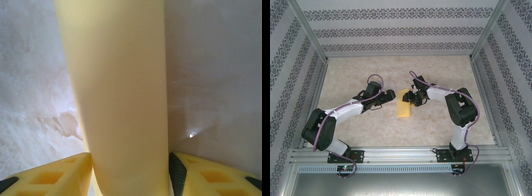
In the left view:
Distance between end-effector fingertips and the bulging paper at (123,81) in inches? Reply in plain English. Around 1.9 inches, I'd say.
